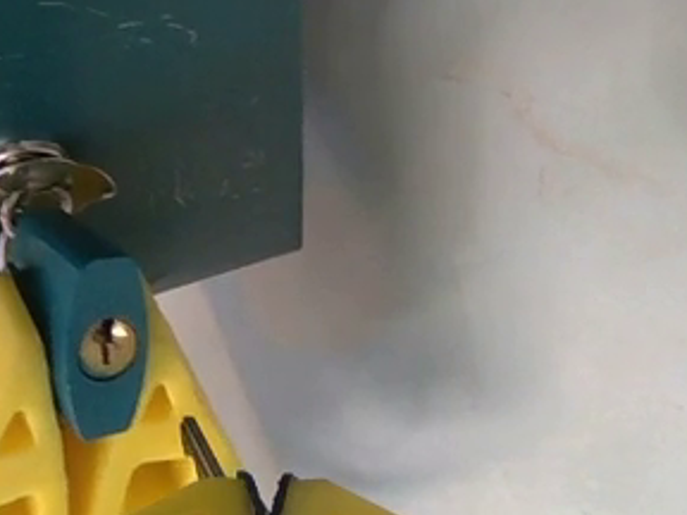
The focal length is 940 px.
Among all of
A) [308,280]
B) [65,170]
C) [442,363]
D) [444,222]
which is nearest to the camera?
[65,170]

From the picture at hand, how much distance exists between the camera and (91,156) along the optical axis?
0.131 m

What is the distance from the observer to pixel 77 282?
11.3cm

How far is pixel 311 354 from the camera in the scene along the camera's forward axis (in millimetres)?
285

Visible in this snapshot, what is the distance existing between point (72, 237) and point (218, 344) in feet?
0.850

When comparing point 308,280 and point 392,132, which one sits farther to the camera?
point 308,280

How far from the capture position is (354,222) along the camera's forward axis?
0.753 ft

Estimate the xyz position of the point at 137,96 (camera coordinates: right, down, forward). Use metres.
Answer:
(-0.027, -0.021, 0.121)

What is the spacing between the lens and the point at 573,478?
184mm

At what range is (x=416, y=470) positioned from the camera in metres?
0.246

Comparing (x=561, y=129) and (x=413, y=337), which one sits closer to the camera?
(x=561, y=129)

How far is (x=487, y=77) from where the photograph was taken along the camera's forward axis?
0.535ft

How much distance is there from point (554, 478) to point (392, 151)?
0.240ft

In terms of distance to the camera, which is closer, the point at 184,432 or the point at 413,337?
the point at 184,432

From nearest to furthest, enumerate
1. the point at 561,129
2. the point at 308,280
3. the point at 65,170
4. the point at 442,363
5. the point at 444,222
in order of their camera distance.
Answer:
1. the point at 65,170
2. the point at 561,129
3. the point at 444,222
4. the point at 442,363
5. the point at 308,280

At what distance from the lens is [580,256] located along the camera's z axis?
15.8 cm

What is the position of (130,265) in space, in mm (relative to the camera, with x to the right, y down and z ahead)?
(-27, 1, 118)

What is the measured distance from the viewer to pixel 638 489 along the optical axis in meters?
0.167

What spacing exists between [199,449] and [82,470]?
0.056 feet

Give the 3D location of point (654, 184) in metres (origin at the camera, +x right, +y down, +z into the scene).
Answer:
(0.044, -0.011, 0.138)

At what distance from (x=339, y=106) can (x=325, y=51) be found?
0.042 ft

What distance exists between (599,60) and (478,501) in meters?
0.118

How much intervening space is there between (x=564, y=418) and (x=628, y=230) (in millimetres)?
47
